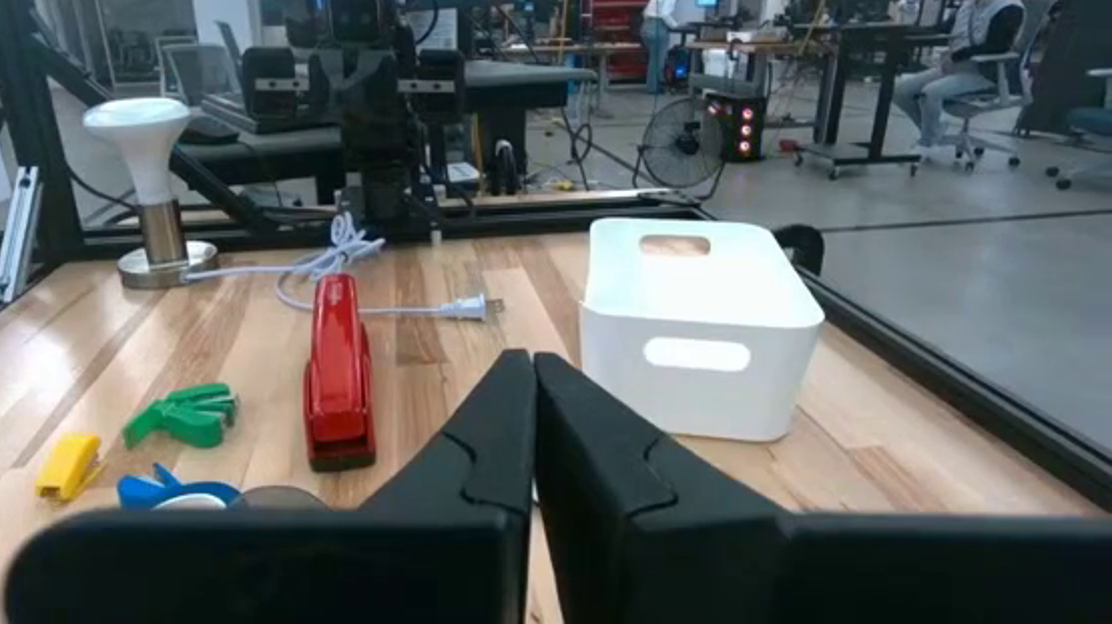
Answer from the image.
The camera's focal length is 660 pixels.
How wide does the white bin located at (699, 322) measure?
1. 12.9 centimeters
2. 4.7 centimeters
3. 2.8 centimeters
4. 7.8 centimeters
1
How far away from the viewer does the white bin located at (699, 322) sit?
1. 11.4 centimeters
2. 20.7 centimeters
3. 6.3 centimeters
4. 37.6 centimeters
4
